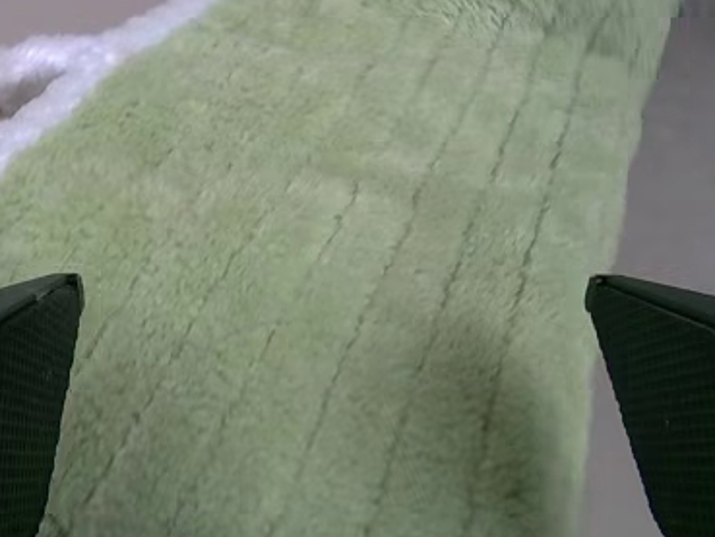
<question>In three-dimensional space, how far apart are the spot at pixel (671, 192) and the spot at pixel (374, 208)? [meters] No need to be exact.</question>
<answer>Estimated: 0.09 m.</answer>
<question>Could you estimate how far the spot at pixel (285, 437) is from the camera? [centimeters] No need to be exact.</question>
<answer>Approximately 11 cm.</answer>
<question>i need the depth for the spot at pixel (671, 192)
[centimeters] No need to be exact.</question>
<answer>20 cm.</answer>
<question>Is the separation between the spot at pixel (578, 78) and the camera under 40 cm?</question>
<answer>Yes.</answer>
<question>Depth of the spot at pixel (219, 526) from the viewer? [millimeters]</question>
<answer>Depth: 95 mm.</answer>
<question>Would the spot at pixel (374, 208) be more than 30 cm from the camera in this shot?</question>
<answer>No.</answer>
